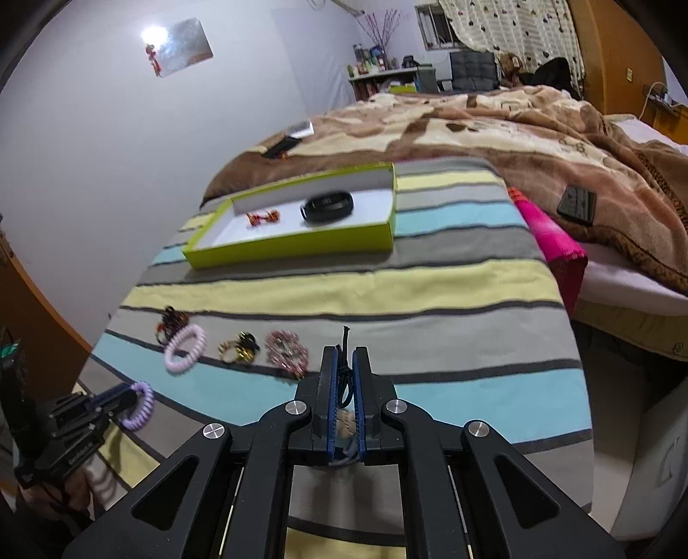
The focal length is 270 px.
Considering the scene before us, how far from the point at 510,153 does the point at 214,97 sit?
1.697 m

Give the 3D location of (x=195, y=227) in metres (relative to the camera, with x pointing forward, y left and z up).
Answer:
(0.461, 0.294, 0.124)

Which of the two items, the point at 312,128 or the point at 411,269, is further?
the point at 312,128

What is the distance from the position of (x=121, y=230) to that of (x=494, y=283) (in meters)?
1.690

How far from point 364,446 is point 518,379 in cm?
12.8

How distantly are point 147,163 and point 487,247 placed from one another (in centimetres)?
167.3

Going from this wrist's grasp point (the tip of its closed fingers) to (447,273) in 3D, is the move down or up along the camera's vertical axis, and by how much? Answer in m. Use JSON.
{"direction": "up", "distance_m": 0.050}

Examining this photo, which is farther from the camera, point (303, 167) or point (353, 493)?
point (303, 167)

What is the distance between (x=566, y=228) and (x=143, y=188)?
5.861 ft

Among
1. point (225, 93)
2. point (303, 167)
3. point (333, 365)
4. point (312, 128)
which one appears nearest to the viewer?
point (333, 365)

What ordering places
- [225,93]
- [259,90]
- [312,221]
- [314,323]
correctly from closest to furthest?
[314,323] → [312,221] → [225,93] → [259,90]

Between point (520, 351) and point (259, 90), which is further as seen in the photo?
point (259, 90)

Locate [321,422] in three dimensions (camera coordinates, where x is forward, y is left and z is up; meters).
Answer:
(0.069, 0.006, -0.038)

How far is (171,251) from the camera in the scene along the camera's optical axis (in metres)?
0.416

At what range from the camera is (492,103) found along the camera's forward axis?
826 mm

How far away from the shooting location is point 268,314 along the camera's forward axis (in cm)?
23.4

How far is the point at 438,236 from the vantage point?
0.802 feet

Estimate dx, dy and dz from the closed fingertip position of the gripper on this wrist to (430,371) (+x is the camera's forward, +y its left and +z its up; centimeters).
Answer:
(2.9, -5.6, -1.6)

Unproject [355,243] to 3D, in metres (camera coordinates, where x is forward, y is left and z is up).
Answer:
(0.253, -0.013, 0.044)

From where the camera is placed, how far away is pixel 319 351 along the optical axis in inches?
7.61

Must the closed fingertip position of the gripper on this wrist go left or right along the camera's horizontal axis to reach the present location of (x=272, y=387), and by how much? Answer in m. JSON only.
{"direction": "left", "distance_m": 0.052}

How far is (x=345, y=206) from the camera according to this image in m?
0.308

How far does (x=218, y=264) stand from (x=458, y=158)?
39.1cm

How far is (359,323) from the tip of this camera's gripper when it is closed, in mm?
74

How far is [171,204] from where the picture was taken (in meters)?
1.300

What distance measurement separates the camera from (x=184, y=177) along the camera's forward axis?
4.283 ft

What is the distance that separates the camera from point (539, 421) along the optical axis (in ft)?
0.360
